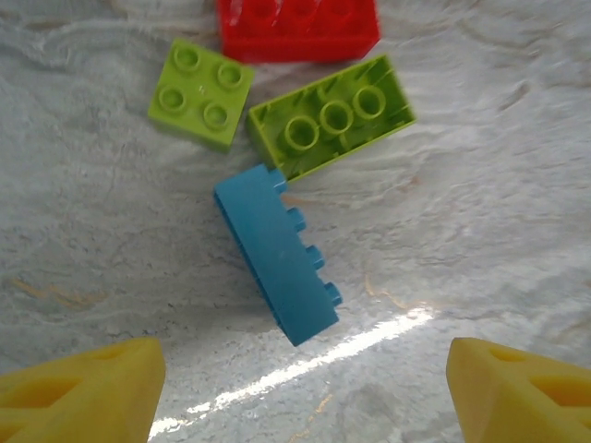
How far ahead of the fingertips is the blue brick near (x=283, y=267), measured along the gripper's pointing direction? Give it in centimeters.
4 cm
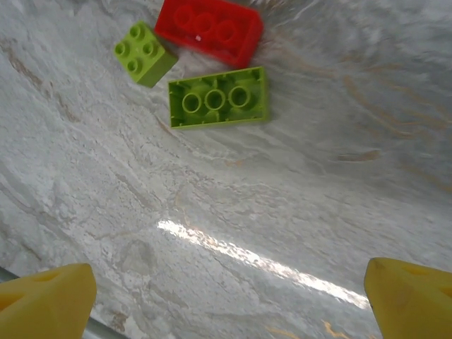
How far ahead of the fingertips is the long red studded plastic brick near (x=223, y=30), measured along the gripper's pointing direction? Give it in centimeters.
12 cm
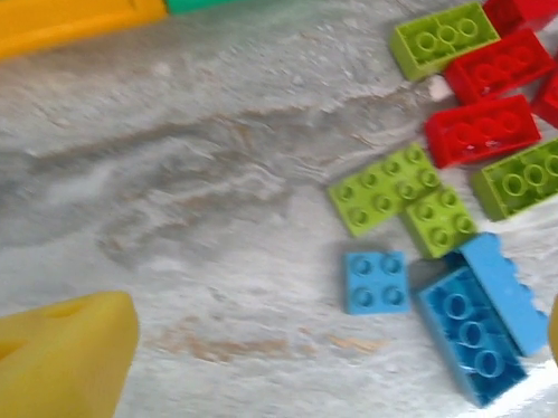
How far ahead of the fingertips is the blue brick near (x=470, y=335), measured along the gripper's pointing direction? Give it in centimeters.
10 cm
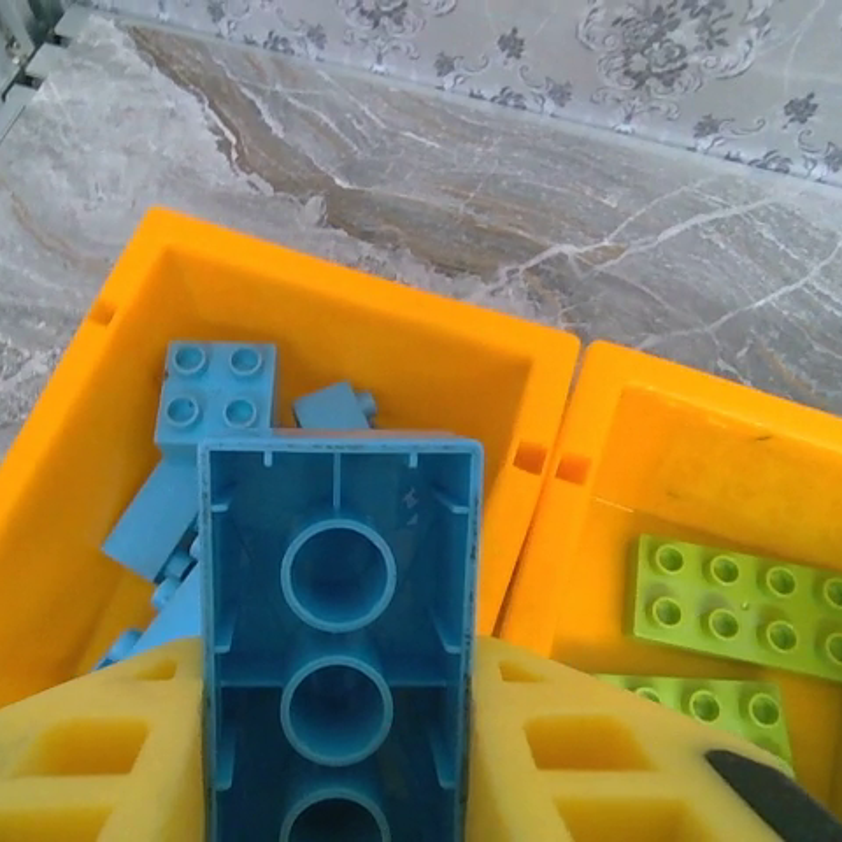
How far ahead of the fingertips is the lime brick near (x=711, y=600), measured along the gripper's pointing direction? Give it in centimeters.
9 cm
